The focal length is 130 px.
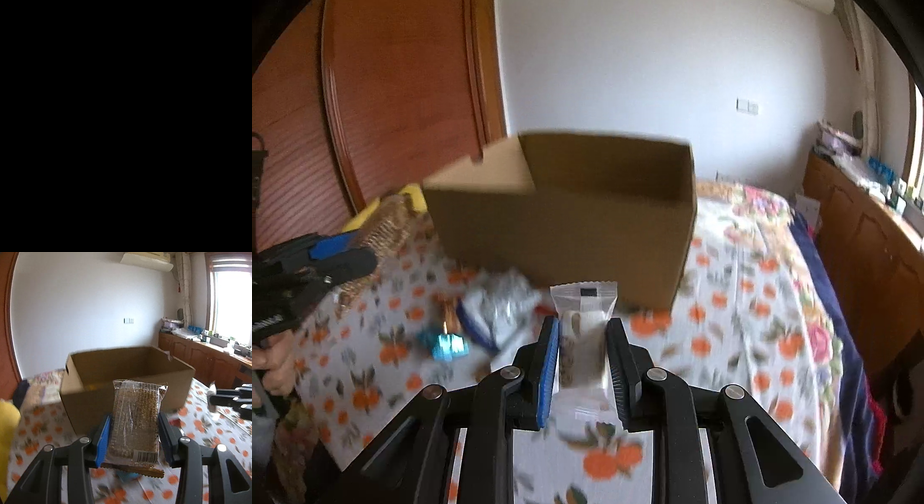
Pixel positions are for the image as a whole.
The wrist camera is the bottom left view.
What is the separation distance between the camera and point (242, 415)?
4.31 inches

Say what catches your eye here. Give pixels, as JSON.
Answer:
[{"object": "open cardboard box", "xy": [128, 376]}]

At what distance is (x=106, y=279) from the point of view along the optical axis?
4.903ft

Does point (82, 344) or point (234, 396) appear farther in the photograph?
point (82, 344)

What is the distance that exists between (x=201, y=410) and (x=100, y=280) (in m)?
2.058

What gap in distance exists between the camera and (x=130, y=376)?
500mm

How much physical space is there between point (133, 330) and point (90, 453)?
2.154 meters

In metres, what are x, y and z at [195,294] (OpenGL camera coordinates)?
(1.122, 1.440, -1.547)

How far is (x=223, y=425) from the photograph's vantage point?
0.258 meters

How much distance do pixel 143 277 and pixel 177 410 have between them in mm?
2219

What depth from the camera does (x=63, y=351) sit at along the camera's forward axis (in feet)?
5.876

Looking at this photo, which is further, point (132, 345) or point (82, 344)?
point (132, 345)

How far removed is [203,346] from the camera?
53.32 inches

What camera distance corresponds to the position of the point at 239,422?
252 mm

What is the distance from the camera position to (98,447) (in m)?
0.072

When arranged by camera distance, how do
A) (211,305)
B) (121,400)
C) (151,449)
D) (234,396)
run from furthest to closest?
(211,305) → (234,396) → (121,400) → (151,449)

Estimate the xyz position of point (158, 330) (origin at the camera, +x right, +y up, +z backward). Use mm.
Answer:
(574, 891, -2172)

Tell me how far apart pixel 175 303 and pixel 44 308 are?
2.280 metres
